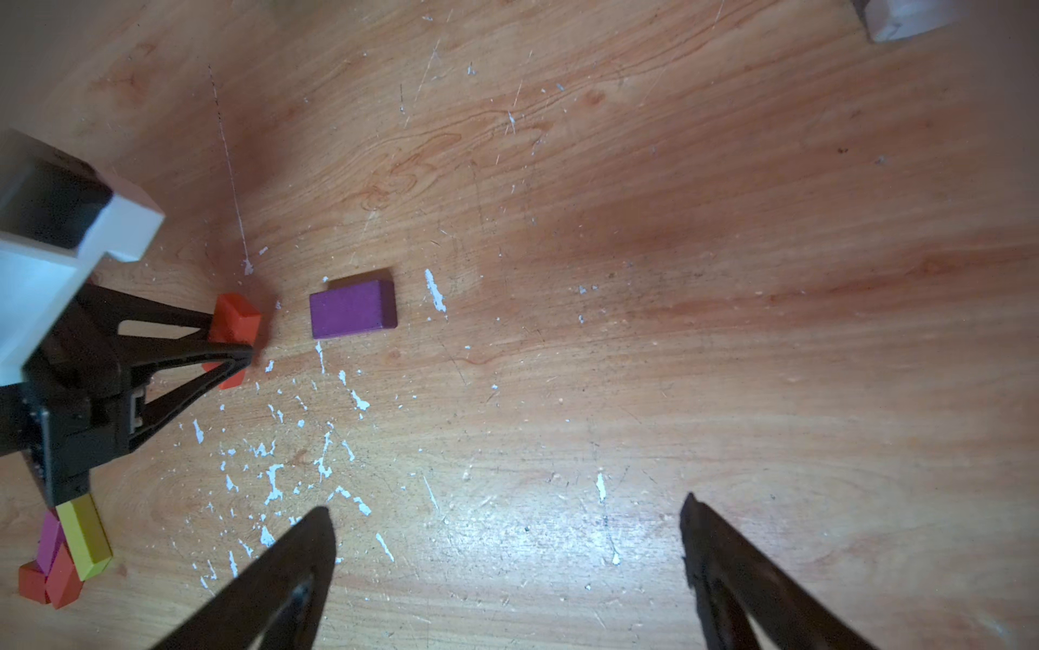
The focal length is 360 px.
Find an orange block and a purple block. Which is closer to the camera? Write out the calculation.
Orange block: at (236, 317), depth ≈ 26.6 cm
Purple block: at (352, 310), depth ≈ 23.3 cm
Compare the depths: 23.3 < 26.6
Closer: purple block
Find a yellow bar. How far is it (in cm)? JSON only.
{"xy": [77, 513], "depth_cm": 35.5}
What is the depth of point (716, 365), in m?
0.170
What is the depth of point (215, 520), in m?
0.299
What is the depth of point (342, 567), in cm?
24.9
